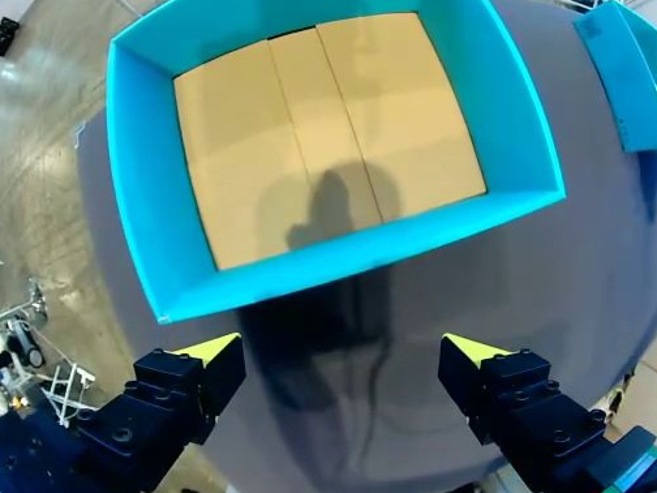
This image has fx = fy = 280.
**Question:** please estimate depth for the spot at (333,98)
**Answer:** 11.6 inches.

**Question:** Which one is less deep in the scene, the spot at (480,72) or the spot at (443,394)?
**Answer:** The spot at (480,72).

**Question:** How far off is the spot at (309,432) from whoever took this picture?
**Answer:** 14.7 inches.

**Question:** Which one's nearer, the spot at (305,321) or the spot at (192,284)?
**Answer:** The spot at (192,284).

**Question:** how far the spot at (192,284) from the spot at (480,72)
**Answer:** 14.9 inches.

